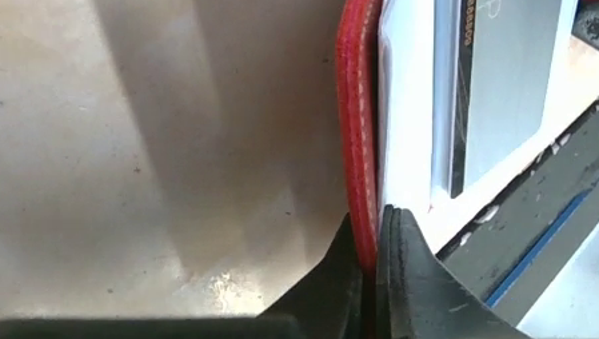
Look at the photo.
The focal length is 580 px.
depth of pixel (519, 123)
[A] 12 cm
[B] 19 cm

[B] 19 cm

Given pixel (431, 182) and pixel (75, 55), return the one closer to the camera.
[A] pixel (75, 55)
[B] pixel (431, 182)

[A] pixel (75, 55)

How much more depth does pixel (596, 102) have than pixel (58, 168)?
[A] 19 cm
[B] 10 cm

[A] 19 cm

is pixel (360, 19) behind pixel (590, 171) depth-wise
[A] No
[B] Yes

[A] No

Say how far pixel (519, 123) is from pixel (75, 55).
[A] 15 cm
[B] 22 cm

[A] 15 cm

